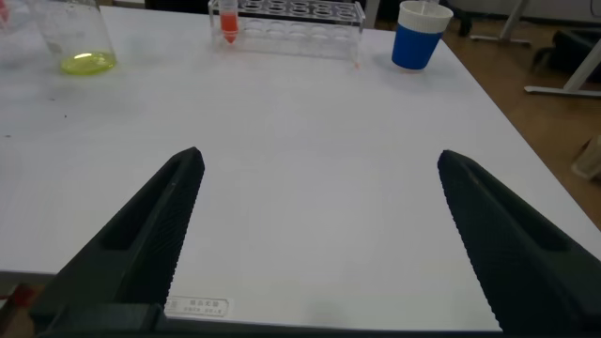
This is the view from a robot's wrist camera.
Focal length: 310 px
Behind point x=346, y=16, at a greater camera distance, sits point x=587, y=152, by 89cm.
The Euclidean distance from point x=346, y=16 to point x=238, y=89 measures 23cm.
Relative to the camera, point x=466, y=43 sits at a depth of 260cm.
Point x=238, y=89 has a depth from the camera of 42cm.
